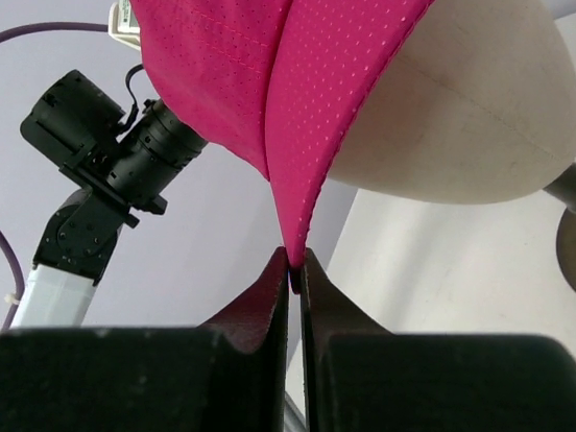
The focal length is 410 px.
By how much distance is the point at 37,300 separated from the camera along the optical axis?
35.2 centimetres

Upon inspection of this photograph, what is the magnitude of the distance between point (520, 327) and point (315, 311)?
0.419m

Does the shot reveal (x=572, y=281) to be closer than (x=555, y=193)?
No

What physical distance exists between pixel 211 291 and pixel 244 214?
0.164 m

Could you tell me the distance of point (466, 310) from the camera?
0.487 m

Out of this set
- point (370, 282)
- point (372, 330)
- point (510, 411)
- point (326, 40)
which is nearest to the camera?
point (510, 411)

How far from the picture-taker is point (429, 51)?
0.133m

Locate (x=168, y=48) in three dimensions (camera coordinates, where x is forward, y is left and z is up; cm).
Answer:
(18.3, 5.4, 7.6)

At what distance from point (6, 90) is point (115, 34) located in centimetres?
42.8

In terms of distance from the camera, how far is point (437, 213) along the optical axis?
1.961ft

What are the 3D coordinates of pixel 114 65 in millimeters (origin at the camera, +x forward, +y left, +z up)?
(697, 299, 260)

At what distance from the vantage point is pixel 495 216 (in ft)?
1.650

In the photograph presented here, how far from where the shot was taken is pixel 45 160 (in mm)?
677

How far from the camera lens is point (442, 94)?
14.1 cm

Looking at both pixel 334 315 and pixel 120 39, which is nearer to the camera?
pixel 334 315

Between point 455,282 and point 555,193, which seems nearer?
point 555,193

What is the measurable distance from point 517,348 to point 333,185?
841mm

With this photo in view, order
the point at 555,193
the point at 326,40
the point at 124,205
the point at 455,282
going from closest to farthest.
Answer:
the point at 326,40 → the point at 555,193 → the point at 124,205 → the point at 455,282

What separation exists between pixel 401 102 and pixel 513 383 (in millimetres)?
128

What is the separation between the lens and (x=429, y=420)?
30 mm

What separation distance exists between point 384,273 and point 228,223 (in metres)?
0.317

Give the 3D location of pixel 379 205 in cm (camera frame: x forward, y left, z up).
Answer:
(75.0, -17.0, 2.2)

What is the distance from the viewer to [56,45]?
0.667 m
